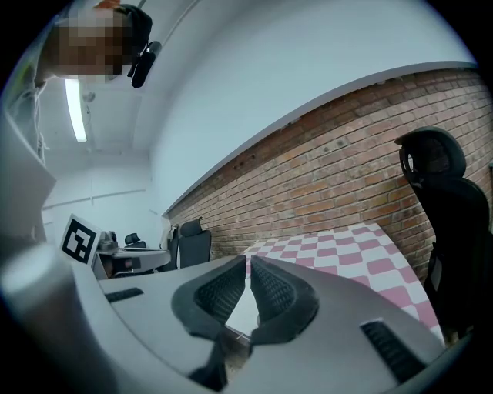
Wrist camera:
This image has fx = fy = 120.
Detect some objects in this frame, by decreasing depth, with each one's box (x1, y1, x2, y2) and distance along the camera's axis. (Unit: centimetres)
black office chair: [157, 225, 179, 272], 138.4 cm
black office chair: [178, 217, 212, 269], 102.5 cm
white desk: [92, 249, 171, 280], 14.7 cm

